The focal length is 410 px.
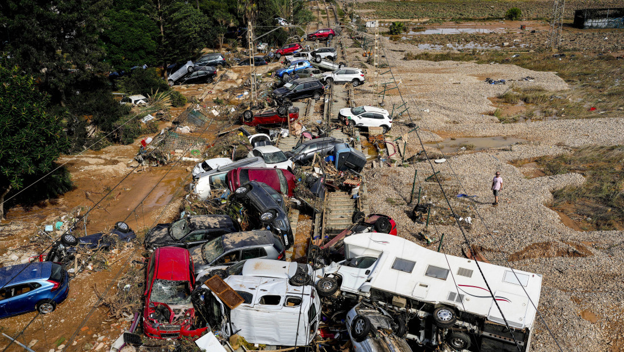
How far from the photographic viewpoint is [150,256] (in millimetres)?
12727

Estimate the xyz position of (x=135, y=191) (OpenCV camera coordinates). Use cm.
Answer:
(-852, 76, 1994)

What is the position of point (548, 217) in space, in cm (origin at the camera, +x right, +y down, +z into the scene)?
(937, 166, 1634)

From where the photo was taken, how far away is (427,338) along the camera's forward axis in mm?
10141

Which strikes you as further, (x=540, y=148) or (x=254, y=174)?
(x=540, y=148)

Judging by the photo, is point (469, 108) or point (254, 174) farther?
point (469, 108)

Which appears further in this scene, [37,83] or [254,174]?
[37,83]

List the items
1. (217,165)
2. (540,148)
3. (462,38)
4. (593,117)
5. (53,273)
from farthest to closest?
(462,38) > (593,117) > (540,148) > (217,165) > (53,273)

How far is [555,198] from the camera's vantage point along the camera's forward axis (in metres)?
18.1

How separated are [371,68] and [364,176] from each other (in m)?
23.6

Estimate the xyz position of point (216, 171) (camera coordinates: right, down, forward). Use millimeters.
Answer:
(-4101, -183, 17719)

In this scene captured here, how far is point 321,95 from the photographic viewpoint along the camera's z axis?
3045 centimetres

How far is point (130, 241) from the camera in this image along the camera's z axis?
14.6 metres

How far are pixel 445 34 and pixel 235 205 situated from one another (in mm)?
60252

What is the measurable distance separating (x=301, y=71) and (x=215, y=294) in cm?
2680

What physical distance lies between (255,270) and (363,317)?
3.18 meters

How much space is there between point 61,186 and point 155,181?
13.5 feet

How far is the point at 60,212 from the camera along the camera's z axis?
705 inches

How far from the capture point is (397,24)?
67.2m

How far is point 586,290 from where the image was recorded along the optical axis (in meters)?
12.4

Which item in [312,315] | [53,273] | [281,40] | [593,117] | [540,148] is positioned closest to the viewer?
[312,315]

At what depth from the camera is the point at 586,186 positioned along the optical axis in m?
18.9

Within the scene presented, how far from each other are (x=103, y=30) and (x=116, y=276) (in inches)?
824
